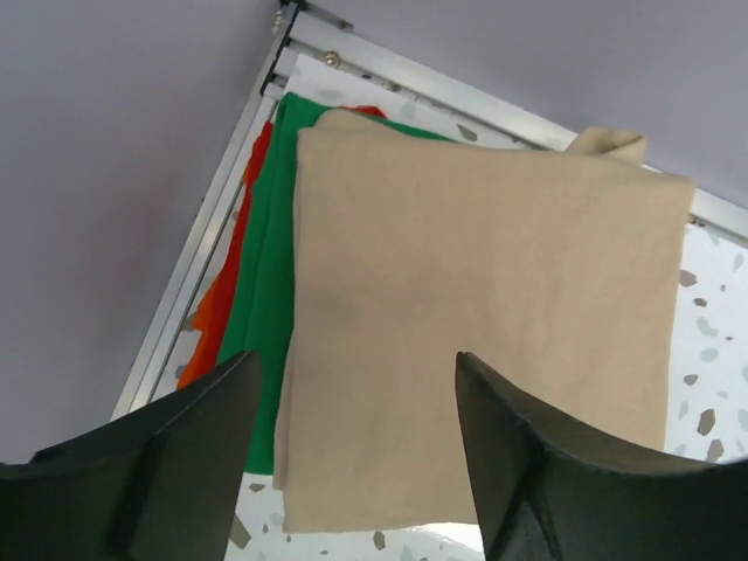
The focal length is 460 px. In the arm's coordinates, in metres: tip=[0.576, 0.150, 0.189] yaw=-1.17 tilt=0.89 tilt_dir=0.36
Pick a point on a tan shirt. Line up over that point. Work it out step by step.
Tan shirt: pixel (479, 304)
Going straight down, the gripper lands at: (354, 339)
Error right in the picture ≈ 0.066 m
Error up in the picture ≈ 0.019 m
Picture right, in the arm's axes = (cos(yaw), sin(yaw)) = (cos(-1.17), sin(-1.17)) = (0.390, -0.921)
Picture up, in the arm's axes = (-sin(yaw), cos(yaw)) = (0.921, 0.390)
Move = error right × picture right + error up × picture up = 0.066 × (0.390, -0.921) + 0.019 × (0.921, 0.390) = (0.043, -0.053) m
New position = tip + move = (0.576, 0.150) + (0.043, -0.053) = (0.619, 0.097) m
Length of the move = √(0.043² + (-0.053)²) = 0.068 m
Lined up already (within 0.02 m)? 0.068 ≥ 0.02, so no
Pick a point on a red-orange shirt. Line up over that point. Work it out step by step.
Red-orange shirt: pixel (222, 298)
Going straight down, the gripper lands at: (354, 339)
Error right in the picture ≈ -0.077 m
Error up in the picture ≈ 0.021 m
Picture right, in the arm's axes = (cos(yaw), sin(yaw)) = (cos(-1.17), sin(-1.17)) = (0.390, -0.921)
Picture up, in the arm's axes = (-sin(yaw), cos(yaw)) = (0.921, 0.390)
Move = error right × picture right + error up × picture up = -0.077 × (0.390, -0.921) + 0.021 × (0.921, 0.390) = (-0.011, 0.079) m
New position = tip + move = (0.576, 0.150) + (-0.011, 0.079) = (0.565, 0.229) m
Length of the move = √((-0.011)² + 0.079²) = 0.080 m
Lined up already (within 0.02 m)? 0.080 ≥ 0.02, so no
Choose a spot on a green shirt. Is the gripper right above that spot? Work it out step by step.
Green shirt: pixel (267, 304)
Going straight down, the gripper lands at: (354, 339)
Error right in the picture ≈ -0.047 m
Error up in the picture ≈ 0.018 m
Picture right, in the arm's axes = (cos(yaw), sin(yaw)) = (cos(-1.17), sin(-1.17)) = (0.390, -0.921)
Picture up, in the arm's axes = (-sin(yaw), cos(yaw)) = (0.921, 0.390)
Move = error right × picture right + error up × picture up = -0.047 × (0.390, -0.921) + 0.018 × (0.921, 0.390) = (-0.002, 0.050) m
New position = tip + move = (0.576, 0.150) + (-0.002, 0.050) = (0.574, 0.200) m
Length of the move = √((-0.002)² + 0.050²) = 0.050 m
Lined up (within 0.02 m)? 0.050 ≥ 0.02, so no
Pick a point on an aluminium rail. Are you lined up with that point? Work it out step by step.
Aluminium rail: pixel (210, 222)
Going straight down, the gripper lands at: (354, 339)
Error right in the picture ≈ -0.102 m
Error up in the picture ≈ 0.075 m
Picture right, in the arm's axes = (cos(yaw), sin(yaw)) = (cos(-1.17), sin(-1.17)) = (0.390, -0.921)
Picture up, in the arm's axes = (-sin(yaw), cos(yaw)) = (0.921, 0.390)
Move = error right × picture right + error up × picture up = -0.102 × (0.390, -0.921) + 0.075 × (0.921, 0.390) = (0.029, 0.123) m
New position = tip + move = (0.576, 0.150) + (0.029, 0.123) = (0.605, 0.273) m
Length of the move = √(0.029² + 0.123²) = 0.126 m
Lined up (within 0.02 m)? 0.126 ≥ 0.02, so no
